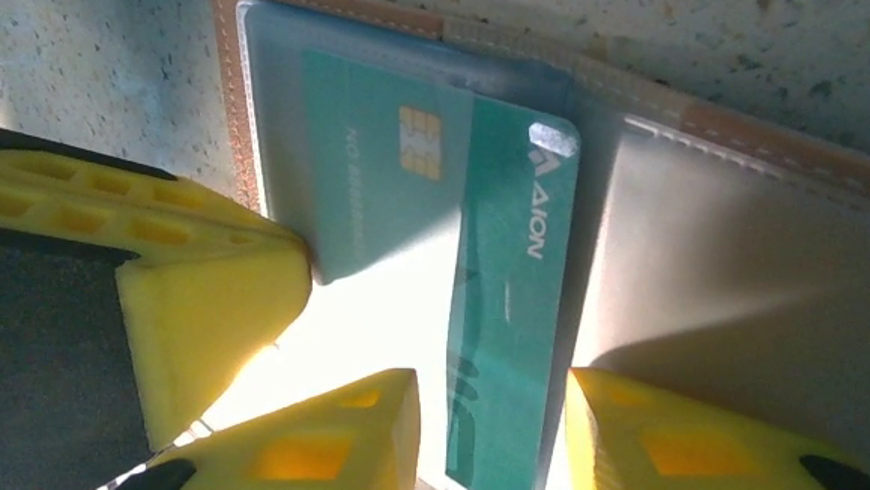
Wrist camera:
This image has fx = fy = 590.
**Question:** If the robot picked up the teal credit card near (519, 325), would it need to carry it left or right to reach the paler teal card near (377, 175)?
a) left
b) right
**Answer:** a

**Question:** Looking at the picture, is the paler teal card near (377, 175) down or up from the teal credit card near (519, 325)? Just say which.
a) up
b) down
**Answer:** a

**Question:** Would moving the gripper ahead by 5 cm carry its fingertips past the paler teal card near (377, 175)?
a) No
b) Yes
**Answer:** b

